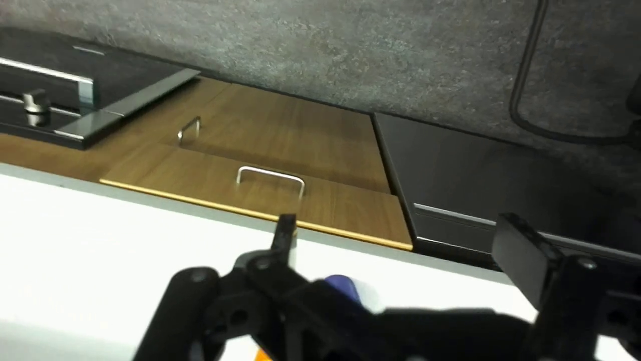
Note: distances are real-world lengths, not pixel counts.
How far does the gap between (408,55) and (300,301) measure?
3.872 ft

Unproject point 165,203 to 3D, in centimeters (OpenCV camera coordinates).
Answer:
(-21.1, 3.1, 49.6)

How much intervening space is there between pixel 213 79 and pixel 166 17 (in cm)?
25.8

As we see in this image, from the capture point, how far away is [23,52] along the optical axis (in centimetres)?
89.0

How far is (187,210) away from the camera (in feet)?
1.620

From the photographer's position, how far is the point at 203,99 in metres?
0.923

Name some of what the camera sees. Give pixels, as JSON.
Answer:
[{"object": "blue cup", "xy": [342, 284]}]

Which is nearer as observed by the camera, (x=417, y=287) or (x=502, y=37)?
(x=417, y=287)

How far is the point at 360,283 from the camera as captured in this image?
0.518 m

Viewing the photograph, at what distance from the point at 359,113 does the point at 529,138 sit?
59.4 cm

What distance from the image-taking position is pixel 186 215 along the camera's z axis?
485 mm

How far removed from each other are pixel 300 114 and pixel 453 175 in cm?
42.8

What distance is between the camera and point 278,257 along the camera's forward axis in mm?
123

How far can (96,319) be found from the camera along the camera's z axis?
584 mm

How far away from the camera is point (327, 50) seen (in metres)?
1.160

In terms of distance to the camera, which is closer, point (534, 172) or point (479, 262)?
point (479, 262)

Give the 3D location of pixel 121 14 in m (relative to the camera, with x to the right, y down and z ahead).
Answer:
(-0.622, -0.517, 1.144)

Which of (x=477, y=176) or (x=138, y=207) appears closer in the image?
(x=138, y=207)
